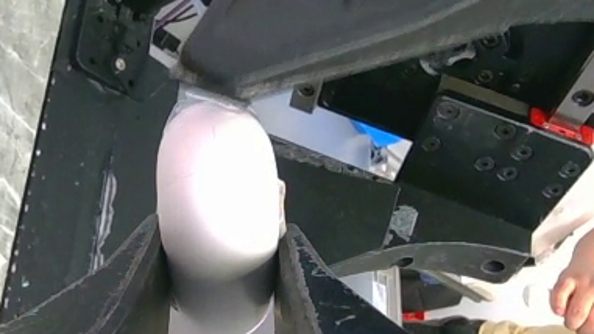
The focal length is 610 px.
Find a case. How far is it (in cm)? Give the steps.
Pixel: (215, 189)
Edges: (158, 217), (284, 217)
Span in pixels = 284 − 158 = 126 px
Actual span ≈ 2.4 cm
Distance from the camera = focal length × actual span ÷ span in pixels = 610 × 2.4 ÷ 126 = 11.6 cm
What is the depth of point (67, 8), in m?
0.478
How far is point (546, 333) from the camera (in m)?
1.021
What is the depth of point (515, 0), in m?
0.119
